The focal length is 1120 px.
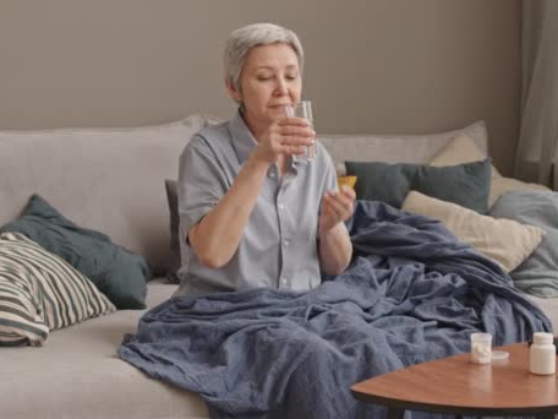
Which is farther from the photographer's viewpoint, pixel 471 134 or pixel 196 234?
pixel 471 134

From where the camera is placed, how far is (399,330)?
8.41 feet

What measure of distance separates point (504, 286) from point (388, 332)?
16.6 inches

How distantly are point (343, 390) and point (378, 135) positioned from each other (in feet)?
6.42

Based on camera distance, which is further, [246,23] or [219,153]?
[246,23]

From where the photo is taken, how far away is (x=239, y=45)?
255cm

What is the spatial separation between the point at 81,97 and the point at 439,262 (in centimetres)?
155

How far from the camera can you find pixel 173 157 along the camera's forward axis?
3644 millimetres

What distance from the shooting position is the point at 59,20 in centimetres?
388

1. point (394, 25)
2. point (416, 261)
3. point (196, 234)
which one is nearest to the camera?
point (196, 234)

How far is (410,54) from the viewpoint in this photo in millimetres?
4372

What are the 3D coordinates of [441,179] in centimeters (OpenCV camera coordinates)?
(53, -10, 365)

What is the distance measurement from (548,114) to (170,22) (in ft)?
4.73

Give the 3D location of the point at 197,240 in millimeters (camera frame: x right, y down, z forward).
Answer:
(-178, 68, 2445)

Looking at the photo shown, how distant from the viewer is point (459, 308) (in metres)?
2.74

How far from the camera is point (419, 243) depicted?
10.1ft

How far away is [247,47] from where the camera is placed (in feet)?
8.31

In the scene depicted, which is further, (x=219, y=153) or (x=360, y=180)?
(x=360, y=180)

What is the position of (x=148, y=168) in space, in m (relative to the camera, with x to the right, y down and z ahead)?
(-0.42, -0.13, 3.59)

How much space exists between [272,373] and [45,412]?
1.59 ft

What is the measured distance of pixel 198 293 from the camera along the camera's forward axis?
263 centimetres

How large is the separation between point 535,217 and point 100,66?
159 cm

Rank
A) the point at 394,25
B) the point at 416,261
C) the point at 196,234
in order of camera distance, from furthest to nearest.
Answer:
the point at 394,25 → the point at 416,261 → the point at 196,234
